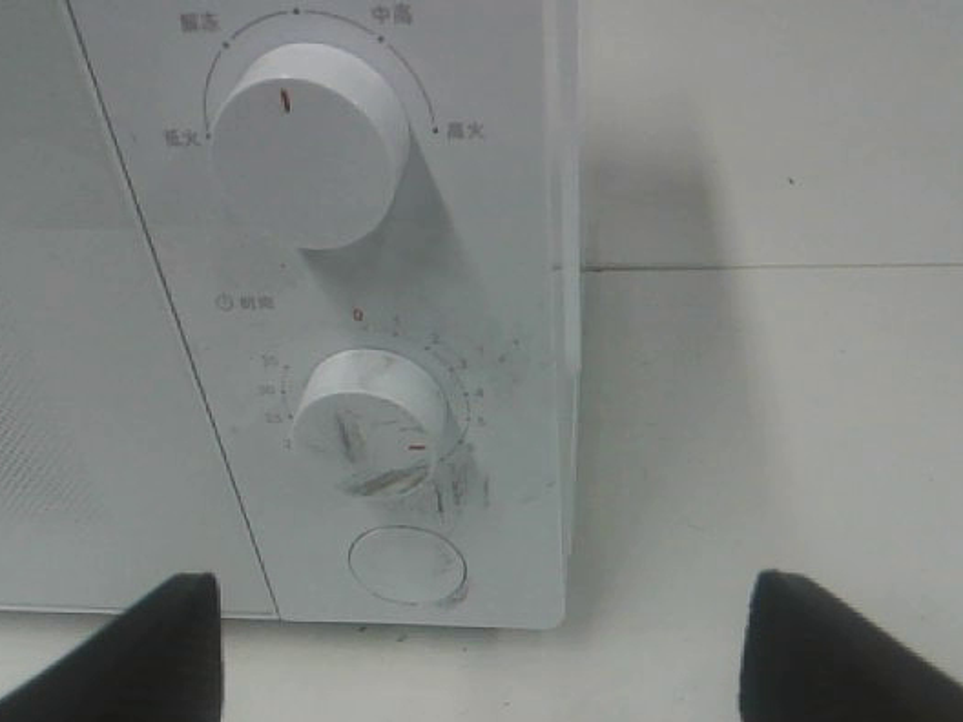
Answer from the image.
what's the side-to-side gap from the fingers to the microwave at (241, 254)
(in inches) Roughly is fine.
2 in to the left
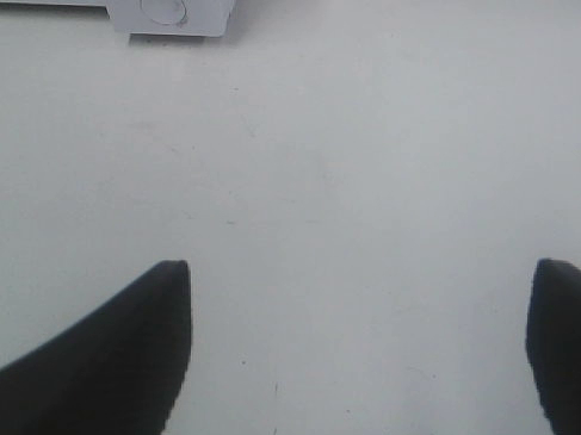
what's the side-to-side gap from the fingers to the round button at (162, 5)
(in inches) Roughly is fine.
6 in to the left
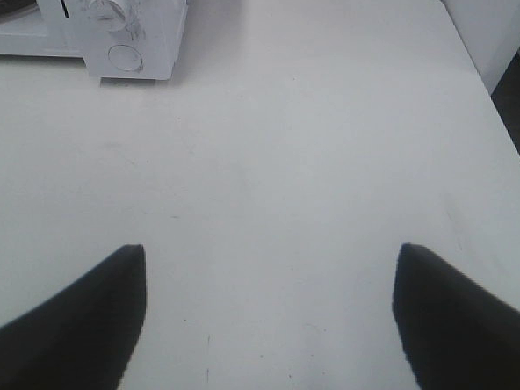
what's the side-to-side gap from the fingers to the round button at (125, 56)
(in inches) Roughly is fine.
6 in to the left
